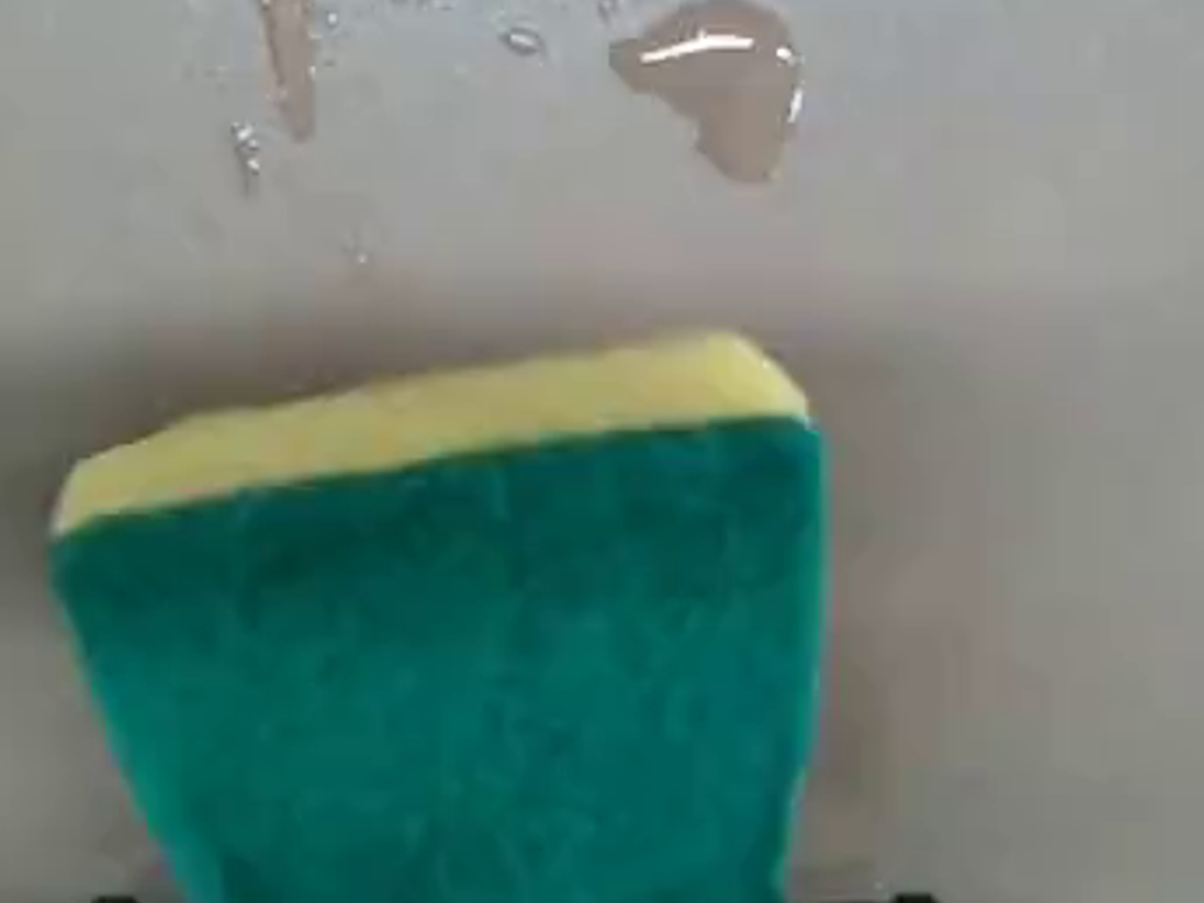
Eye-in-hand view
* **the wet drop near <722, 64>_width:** 18 mm
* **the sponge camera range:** 120 mm
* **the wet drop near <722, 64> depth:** 146 mm
